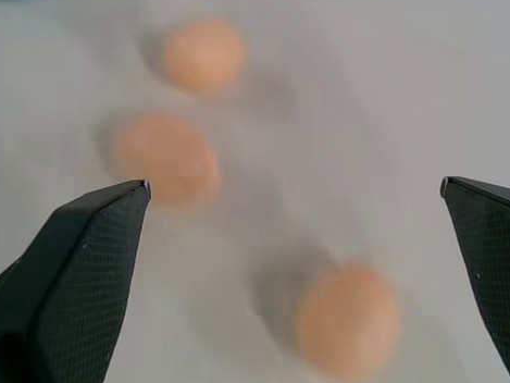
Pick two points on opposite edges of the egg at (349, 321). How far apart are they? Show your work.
Real size ~ 4.3 cm
Edge pixels: (309, 289), (391, 355)
Apparent size = sqrt((391 - 309)**2 + (355 - 289)**2) = 105 px
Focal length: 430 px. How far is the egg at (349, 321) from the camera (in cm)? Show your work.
Distance from the camera = focal length * real size / apparent size = 430 * 4.3 / 105 = 17.6 cm
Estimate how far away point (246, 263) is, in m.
0.194
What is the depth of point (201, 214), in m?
0.203
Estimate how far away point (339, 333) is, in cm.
17.7
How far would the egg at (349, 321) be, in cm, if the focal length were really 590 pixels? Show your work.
Distance from the camera = focal length * real size / apparent size = 590 * 4.3 / 105 = 24.2 cm
